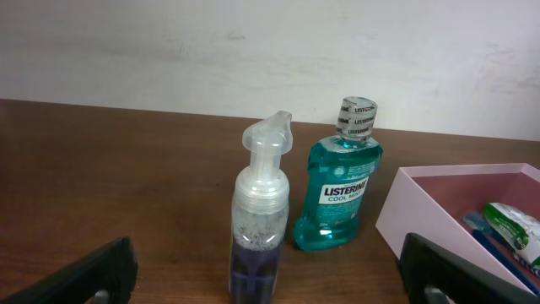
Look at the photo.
Which way, right or left, should the box @ (486, 185) be pushed, as seen from the camera, to bring it to the middle of the picture?
Answer:
left
For the box @ (486, 185) to come early in a sideways sweep across the picture, which side should the sweep start on, left or right?
Answer:
right
